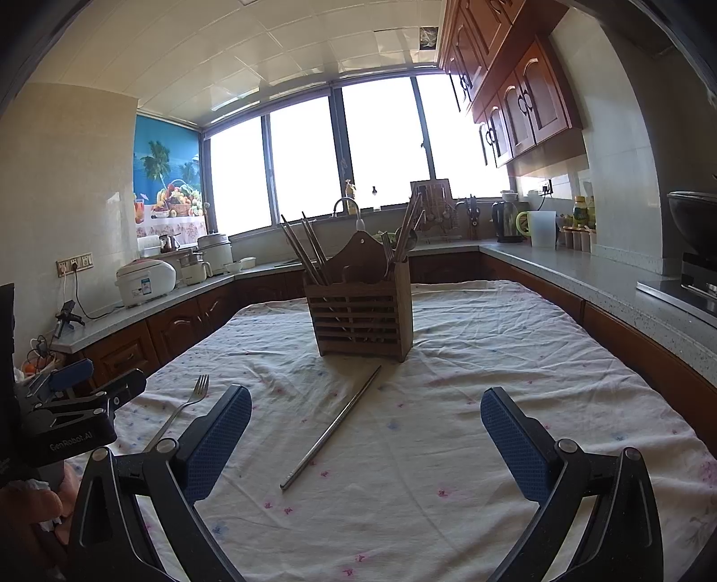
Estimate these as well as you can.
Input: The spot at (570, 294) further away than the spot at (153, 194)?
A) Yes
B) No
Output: B) No
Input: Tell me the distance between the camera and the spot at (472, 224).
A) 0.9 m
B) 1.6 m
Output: B) 1.6 m
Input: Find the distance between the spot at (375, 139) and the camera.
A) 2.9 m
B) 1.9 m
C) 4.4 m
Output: B) 1.9 m
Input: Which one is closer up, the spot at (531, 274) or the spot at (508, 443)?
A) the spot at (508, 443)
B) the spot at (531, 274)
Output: A) the spot at (508, 443)
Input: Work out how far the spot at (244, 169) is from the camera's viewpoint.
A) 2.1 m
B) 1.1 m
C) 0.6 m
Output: A) 2.1 m
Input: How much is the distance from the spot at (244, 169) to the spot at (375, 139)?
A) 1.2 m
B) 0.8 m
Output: A) 1.2 m
